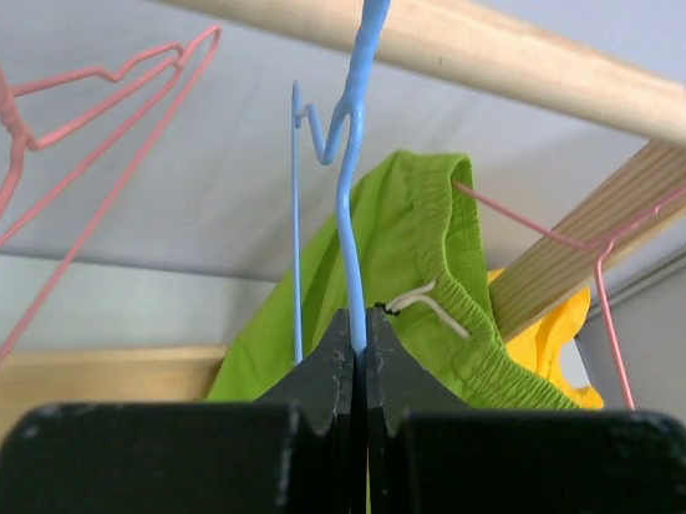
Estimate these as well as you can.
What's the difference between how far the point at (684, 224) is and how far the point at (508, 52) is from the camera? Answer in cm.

63.7 cm

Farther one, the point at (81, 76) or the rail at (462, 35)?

The point at (81, 76)

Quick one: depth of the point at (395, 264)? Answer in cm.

43.9 cm

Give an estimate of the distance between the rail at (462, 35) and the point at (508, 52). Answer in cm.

2.0 cm

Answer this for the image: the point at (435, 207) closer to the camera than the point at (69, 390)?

Yes

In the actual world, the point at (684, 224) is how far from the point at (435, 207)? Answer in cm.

66.2 cm

